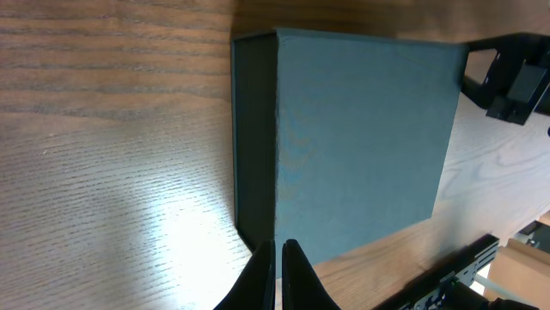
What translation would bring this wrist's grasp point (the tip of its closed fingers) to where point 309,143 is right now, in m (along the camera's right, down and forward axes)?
(0.024, -0.042, 0.101)

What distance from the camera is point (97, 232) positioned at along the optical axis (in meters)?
0.222

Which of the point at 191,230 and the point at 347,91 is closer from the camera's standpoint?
the point at 347,91

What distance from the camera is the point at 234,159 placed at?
0.855 feet

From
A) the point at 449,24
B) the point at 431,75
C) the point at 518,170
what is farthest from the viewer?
the point at 518,170

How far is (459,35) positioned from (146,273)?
471 millimetres

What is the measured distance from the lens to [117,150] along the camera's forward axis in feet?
0.698

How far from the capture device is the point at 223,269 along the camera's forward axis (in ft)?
0.962

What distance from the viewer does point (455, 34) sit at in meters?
0.370

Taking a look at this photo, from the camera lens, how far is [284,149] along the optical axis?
0.616ft

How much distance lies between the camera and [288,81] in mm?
175

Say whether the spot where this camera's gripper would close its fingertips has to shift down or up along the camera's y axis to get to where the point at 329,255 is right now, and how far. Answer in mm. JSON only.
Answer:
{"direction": "down", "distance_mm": 52}

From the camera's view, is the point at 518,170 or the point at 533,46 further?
the point at 518,170

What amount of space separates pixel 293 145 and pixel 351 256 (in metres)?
0.272

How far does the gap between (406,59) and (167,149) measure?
20.7 centimetres

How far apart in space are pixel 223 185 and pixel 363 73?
0.158m

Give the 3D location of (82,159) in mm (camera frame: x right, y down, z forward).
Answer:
(-143, 3, 203)

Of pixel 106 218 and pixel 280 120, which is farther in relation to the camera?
pixel 106 218

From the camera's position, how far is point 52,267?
0.213 metres

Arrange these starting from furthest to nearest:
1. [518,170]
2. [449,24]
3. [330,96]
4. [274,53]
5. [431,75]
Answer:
[518,170] → [449,24] → [431,75] → [330,96] → [274,53]

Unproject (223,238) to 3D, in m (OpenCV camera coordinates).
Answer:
(-0.055, 0.084, 0.282)

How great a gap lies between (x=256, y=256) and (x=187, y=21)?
0.196 meters

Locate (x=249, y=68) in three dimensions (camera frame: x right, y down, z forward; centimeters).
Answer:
(-2.0, -6.4, 20.5)

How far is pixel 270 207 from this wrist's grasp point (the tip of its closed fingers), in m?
0.110

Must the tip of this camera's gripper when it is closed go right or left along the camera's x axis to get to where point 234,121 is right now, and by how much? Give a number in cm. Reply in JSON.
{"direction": "left", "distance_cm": 3.7}

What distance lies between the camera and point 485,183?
1.791ft

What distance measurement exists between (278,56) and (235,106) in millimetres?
84
